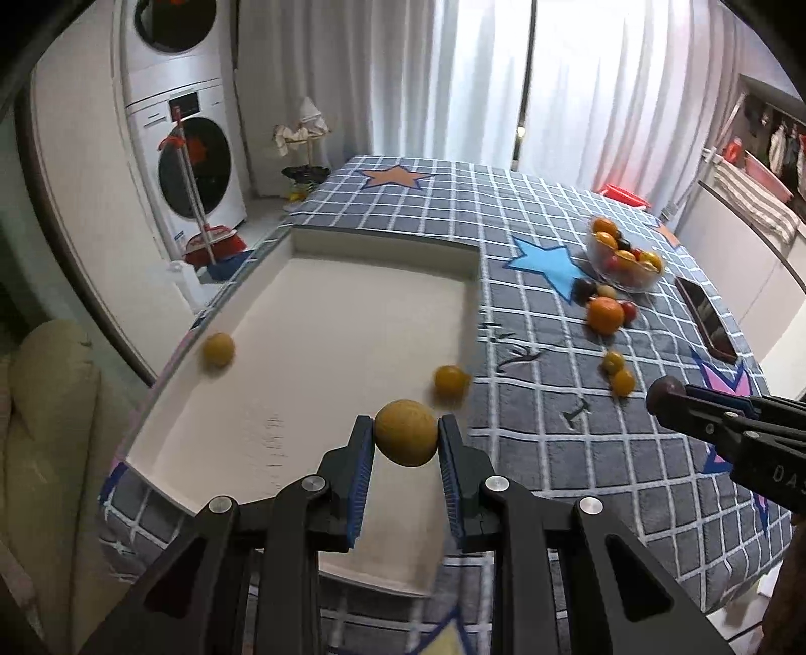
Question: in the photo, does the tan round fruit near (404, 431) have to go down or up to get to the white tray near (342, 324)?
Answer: Up.

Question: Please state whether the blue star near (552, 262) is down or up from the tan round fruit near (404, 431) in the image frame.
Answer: Up.

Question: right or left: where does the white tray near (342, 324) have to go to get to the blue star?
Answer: Right.

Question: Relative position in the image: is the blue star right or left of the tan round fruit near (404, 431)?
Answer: Right.

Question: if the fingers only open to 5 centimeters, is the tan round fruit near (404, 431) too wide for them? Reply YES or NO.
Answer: NO.

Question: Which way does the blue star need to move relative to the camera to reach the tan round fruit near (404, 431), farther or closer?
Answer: Closer.

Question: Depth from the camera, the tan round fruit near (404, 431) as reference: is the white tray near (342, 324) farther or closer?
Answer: Farther.

